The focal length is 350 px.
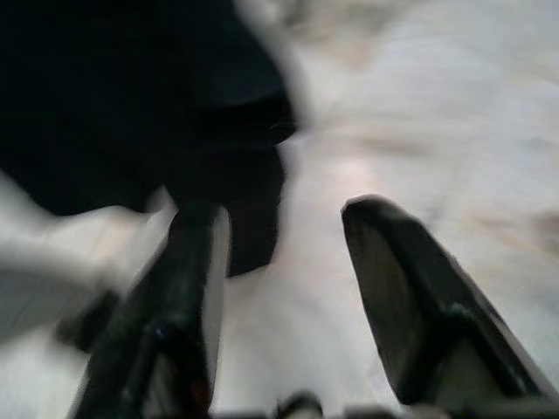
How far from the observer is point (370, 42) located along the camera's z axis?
3.036ft

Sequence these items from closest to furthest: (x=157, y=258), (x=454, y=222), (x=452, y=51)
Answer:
1. (x=157, y=258)
2. (x=454, y=222)
3. (x=452, y=51)

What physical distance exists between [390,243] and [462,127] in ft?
2.691

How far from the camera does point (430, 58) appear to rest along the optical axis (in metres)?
0.855

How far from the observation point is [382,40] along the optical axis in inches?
36.10

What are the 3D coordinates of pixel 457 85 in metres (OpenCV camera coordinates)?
(0.410, -0.272, 0.810)

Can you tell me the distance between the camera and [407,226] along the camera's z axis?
0.075 m

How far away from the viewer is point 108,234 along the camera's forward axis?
2.702 ft

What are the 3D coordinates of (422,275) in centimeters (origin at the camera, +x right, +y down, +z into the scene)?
(2.6, 1.3, 6.3)

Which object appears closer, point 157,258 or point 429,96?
point 157,258

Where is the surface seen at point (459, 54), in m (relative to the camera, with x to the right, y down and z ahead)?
(0.431, -0.357, 0.839)

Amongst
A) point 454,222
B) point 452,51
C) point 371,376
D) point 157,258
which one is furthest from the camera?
point 452,51

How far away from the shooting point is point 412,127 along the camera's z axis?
0.799 meters

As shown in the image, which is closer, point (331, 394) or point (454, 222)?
point (331, 394)

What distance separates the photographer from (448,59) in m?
0.842

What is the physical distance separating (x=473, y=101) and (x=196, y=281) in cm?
88.9

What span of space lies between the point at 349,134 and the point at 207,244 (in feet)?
2.611

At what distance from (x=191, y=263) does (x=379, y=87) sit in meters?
0.882

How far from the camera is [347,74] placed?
899mm

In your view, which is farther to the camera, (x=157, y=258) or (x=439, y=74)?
(x=439, y=74)

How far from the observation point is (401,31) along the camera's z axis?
913 millimetres

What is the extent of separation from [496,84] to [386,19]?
34.0 cm

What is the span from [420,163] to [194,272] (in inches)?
30.68
